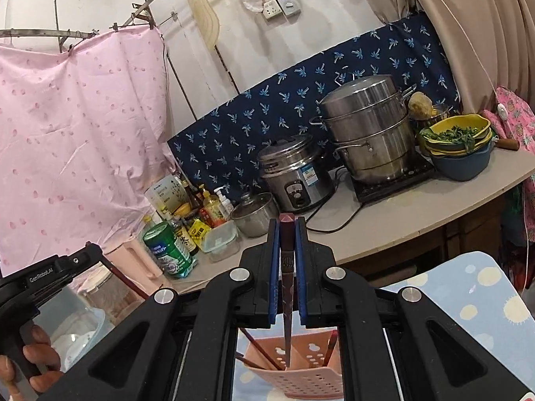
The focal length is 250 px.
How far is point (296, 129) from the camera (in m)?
1.106
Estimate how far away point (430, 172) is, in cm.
71.0
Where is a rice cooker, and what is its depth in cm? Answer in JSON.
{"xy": [294, 172], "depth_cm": 87.4}
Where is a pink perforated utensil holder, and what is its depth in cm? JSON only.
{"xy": [309, 359], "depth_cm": 30.8}
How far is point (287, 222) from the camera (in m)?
0.115
